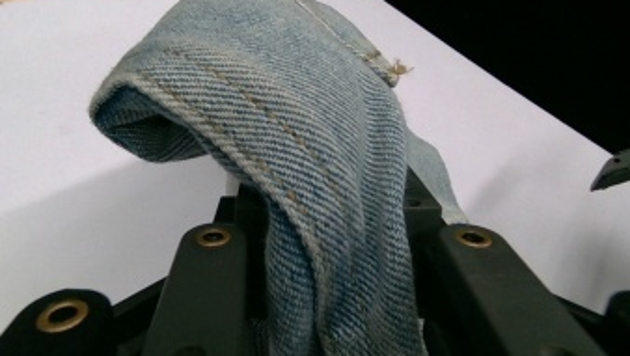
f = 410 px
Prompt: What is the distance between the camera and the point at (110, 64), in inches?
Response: 11.4in from the camera.

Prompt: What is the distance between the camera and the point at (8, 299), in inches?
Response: 6.9in from the camera.

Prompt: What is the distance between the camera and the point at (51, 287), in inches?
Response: 7.3in from the camera.

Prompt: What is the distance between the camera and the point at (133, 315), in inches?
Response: 2.7in from the camera.

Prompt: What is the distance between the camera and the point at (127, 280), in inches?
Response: 7.8in from the camera.

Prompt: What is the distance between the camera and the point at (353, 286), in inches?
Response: 3.1in from the camera.

